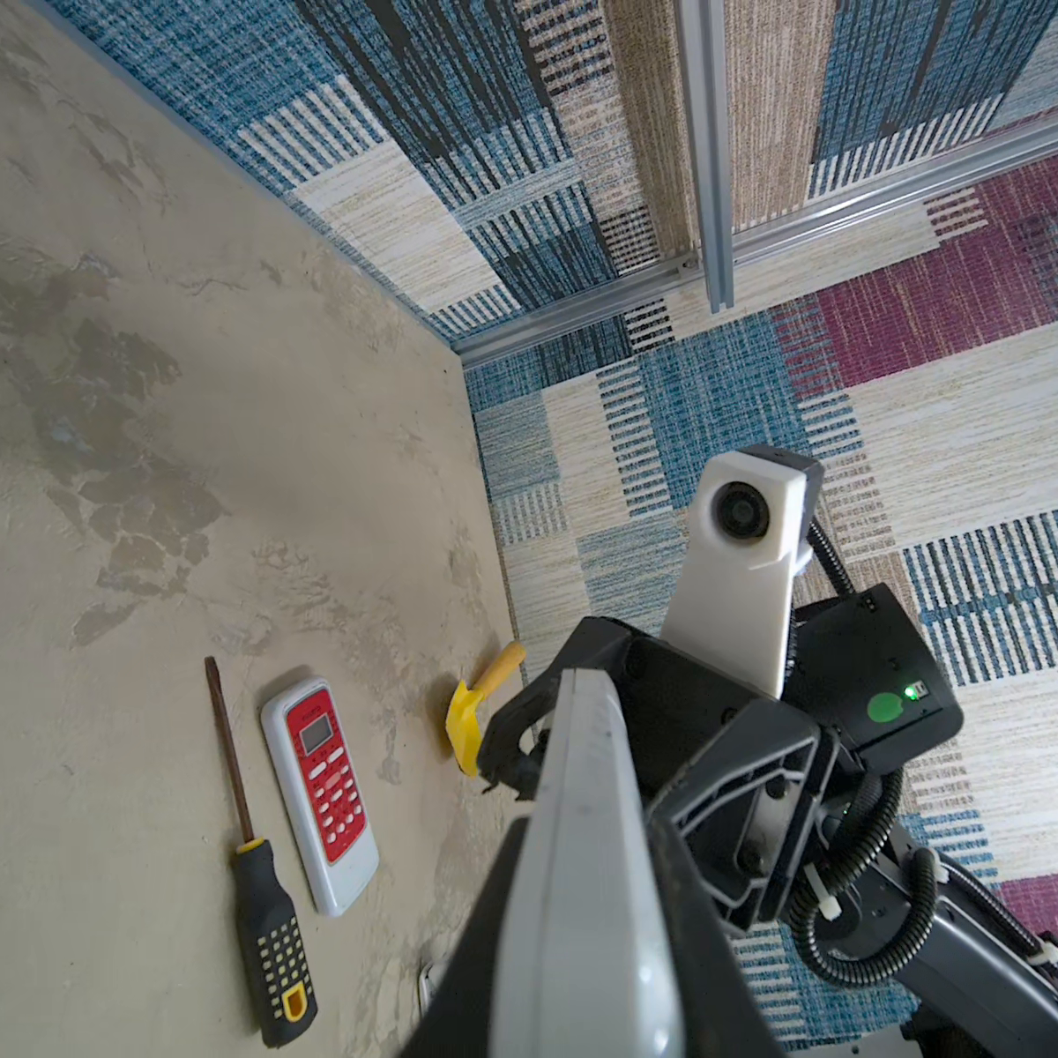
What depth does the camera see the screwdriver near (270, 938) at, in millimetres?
It's 311 millimetres away.
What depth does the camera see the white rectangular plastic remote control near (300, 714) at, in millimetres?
It's 378 millimetres away.
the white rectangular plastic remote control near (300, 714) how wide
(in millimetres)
Just about 48 millimetres.
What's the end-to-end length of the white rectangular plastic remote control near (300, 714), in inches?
I make the white rectangular plastic remote control near (300, 714) about 5.3 inches.
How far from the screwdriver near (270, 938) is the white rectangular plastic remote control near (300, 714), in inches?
They're about 4.4 inches apart.
